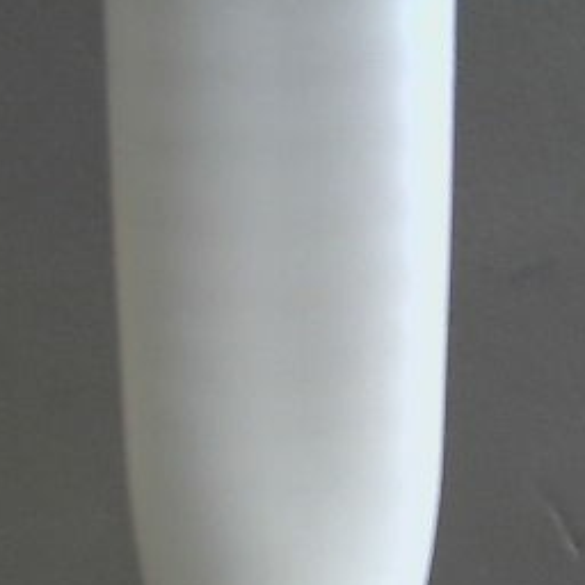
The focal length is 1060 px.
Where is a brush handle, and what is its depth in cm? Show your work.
Position in the image: (277, 30)
Edges: (129, 452), (439, 452)
Size in pixels = 439 - 129 = 310 px
Real size ≈ 3.5 cm
Distance from the camera = focal length × real size / size in pixels = 1060 × 3.5 / 310 = 12.0 cm
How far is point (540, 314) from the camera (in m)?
0.264
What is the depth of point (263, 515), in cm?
11.2
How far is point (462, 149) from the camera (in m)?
0.259
